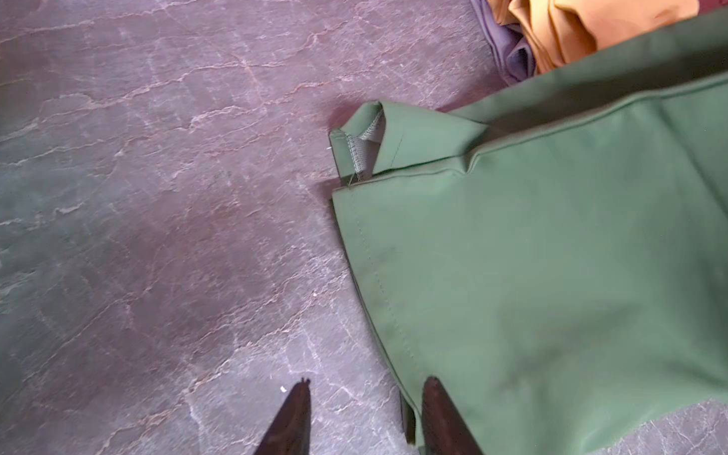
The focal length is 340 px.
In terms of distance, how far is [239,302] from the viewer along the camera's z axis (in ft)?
0.71

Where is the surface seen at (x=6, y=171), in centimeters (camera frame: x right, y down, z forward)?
(-22.1, -3.3, 20.9)

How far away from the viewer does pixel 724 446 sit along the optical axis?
262 mm

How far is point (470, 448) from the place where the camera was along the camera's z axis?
0.07 metres

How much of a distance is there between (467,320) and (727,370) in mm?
164

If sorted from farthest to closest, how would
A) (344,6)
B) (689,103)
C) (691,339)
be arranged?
(344,6)
(691,339)
(689,103)

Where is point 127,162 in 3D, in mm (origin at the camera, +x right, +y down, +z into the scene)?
(-160, -42, 227)

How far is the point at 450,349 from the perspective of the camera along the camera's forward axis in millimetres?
227

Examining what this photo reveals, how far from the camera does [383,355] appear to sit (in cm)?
22.5

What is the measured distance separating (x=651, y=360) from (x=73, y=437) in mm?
340

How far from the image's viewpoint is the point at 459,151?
0.25 m

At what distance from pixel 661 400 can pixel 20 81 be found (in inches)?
18.59

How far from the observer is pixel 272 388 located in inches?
8.14

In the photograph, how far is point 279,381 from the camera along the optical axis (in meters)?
0.21

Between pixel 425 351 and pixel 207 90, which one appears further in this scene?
pixel 207 90

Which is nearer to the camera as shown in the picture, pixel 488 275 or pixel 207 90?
pixel 488 275

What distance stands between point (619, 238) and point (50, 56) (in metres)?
0.41

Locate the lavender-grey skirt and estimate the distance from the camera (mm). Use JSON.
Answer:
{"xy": [504, 47], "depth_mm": 344}
